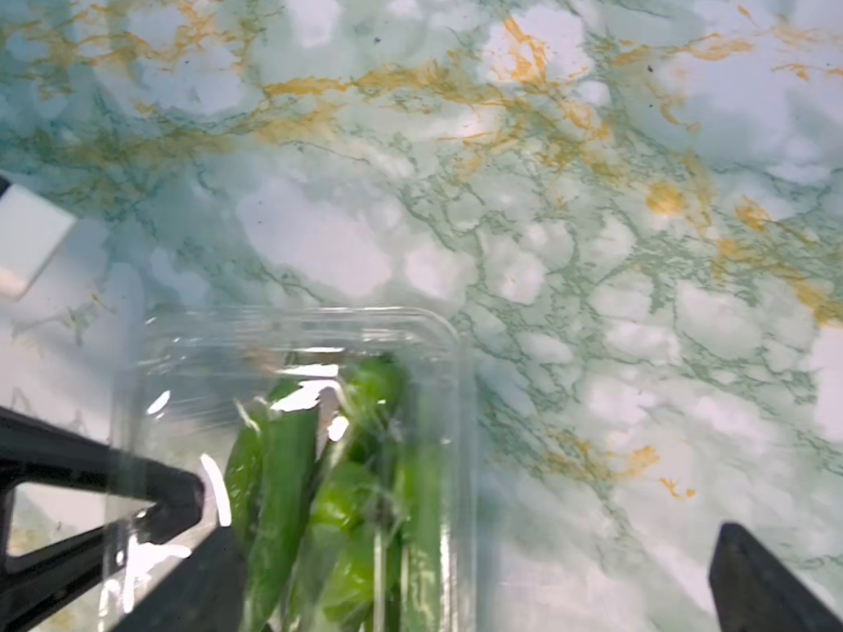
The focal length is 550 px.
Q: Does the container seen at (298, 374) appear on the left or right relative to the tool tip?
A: left
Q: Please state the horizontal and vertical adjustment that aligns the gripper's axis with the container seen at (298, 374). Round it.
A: 7 cm left, then 7 cm down
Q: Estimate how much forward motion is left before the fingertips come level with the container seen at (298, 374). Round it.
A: 14 cm
